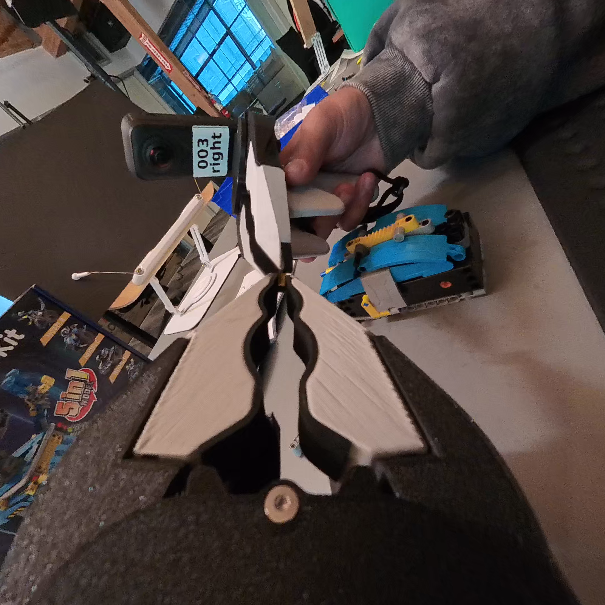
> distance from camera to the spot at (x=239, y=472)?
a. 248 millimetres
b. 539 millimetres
a
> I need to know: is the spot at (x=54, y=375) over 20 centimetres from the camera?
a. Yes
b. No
a
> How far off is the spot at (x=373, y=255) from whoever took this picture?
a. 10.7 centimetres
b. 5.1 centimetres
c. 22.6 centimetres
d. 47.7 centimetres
c
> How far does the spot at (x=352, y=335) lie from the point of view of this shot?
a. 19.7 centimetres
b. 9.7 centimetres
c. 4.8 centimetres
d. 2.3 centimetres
b
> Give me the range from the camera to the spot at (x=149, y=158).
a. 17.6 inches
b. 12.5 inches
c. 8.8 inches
c
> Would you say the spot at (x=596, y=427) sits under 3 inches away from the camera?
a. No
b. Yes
a
